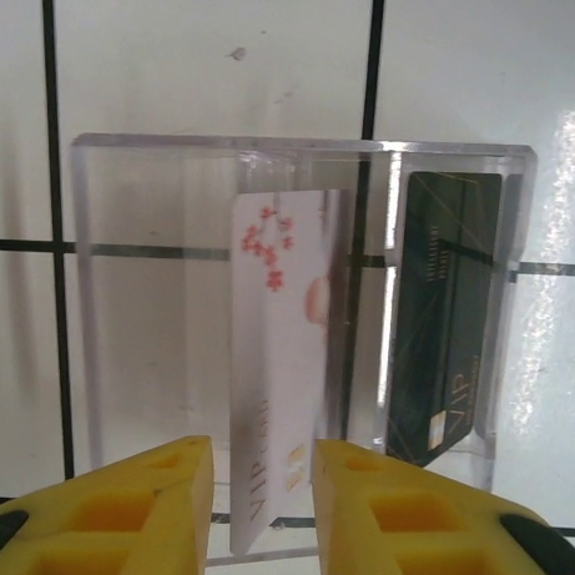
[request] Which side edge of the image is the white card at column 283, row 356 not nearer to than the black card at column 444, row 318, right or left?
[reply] right
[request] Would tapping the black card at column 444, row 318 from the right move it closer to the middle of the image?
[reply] yes
